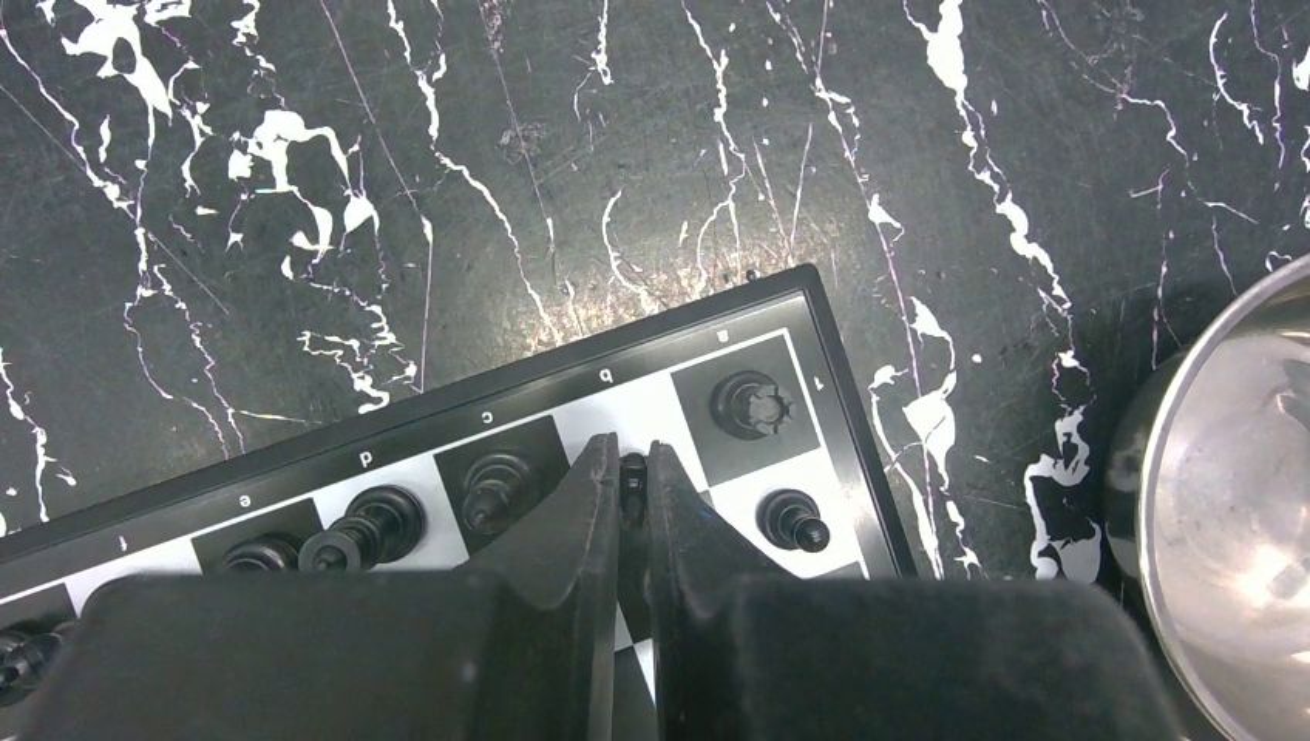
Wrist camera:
<question>where is the pawn relative to the camera? answer as x, y, z in metres, using x right, y down, z forward.</question>
<answer>(0.037, 0.035, 0.168)</answer>
<question>Please state where the rook is relative to the camera as three numbers (x, y, z) in metres, using axes x right, y down, z forward.</question>
<answer>(0.028, 0.007, 0.170)</answer>
